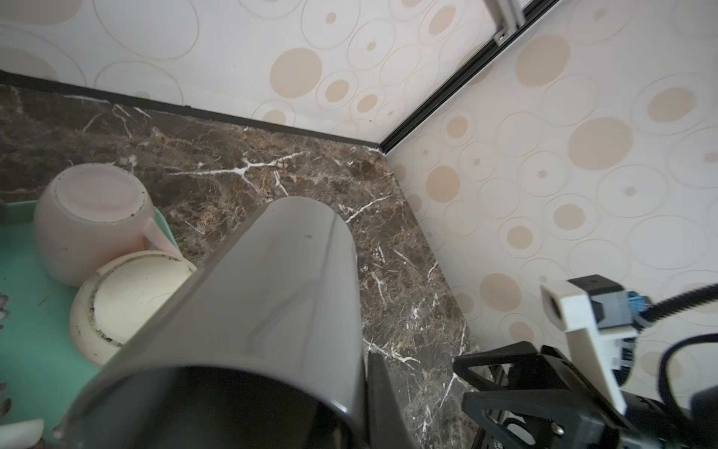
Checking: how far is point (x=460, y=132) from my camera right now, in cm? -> 72.9 centimeters
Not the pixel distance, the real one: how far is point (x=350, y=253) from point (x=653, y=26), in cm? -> 77.1 centimeters
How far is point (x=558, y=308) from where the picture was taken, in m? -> 0.199 meters
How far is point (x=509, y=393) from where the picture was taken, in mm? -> 202 millimeters
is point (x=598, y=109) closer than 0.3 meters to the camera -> No
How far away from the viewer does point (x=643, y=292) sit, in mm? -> 534 millimeters
